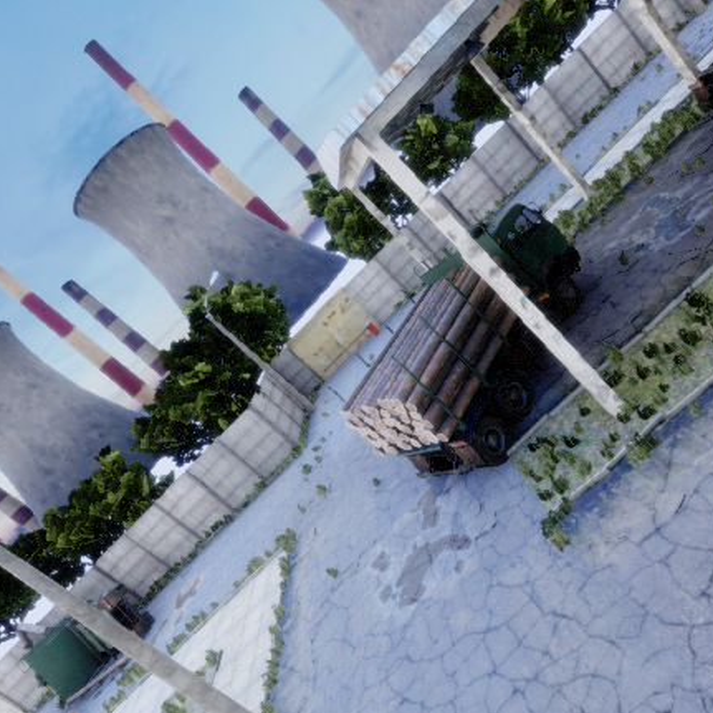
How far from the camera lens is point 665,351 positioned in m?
11.6

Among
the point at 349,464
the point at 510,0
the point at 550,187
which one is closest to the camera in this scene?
the point at 510,0

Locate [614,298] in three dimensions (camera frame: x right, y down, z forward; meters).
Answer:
(7.48, -1.66, 15.27)

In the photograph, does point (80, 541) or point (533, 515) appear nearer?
point (533, 515)

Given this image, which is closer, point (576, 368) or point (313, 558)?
point (576, 368)

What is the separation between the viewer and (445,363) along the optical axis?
519 inches

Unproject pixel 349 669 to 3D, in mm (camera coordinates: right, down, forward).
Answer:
(-151, 7309, 12178)

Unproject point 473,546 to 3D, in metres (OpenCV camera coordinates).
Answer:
(2.69, 4.37, 11.97)

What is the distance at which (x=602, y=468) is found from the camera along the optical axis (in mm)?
10425

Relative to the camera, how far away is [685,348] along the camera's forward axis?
36.2ft

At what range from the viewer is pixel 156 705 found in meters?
19.3

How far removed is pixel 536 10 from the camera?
3518 cm

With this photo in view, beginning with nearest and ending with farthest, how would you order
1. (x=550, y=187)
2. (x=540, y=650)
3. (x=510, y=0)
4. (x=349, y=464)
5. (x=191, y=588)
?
(x=540, y=650), (x=510, y=0), (x=349, y=464), (x=191, y=588), (x=550, y=187)

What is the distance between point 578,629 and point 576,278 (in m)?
12.7

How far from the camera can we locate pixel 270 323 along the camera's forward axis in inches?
1615

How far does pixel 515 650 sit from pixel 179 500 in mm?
25651

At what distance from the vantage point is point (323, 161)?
49.7 feet

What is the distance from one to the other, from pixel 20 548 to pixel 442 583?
3719 centimetres

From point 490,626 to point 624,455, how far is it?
4.22 meters

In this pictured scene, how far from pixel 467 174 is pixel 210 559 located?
92.6 feet

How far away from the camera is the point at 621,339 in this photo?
13.4 m

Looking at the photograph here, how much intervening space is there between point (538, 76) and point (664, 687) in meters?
37.1
